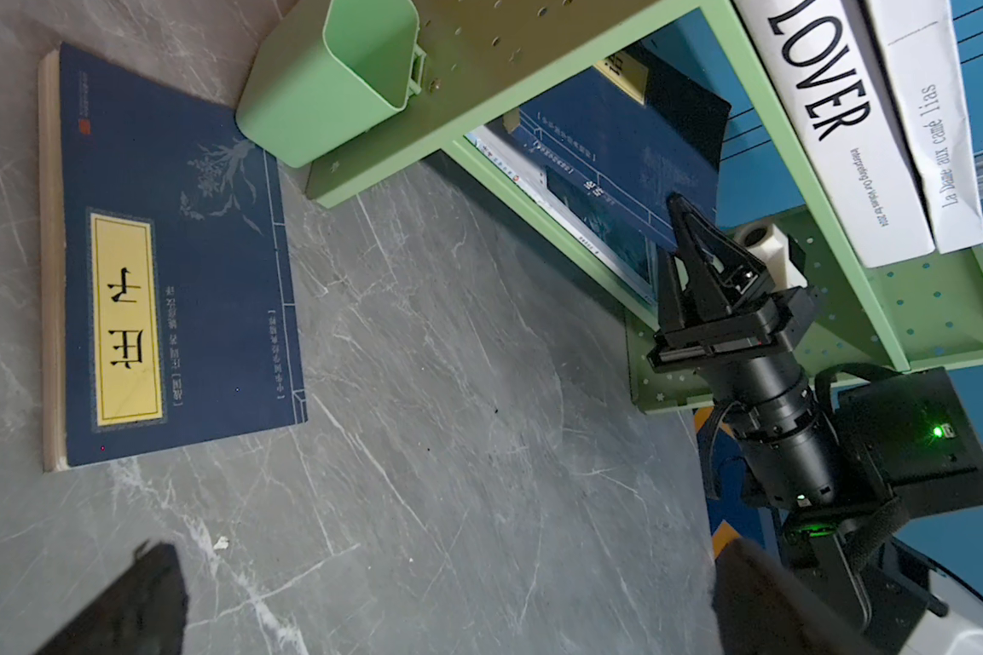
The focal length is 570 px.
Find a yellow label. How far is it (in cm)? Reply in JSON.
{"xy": [119, 238], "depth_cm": 28.2}
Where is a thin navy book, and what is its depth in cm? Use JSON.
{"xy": [170, 327], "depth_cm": 29.2}
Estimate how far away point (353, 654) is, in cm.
33.1
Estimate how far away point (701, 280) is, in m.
0.37
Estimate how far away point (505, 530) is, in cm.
45.9
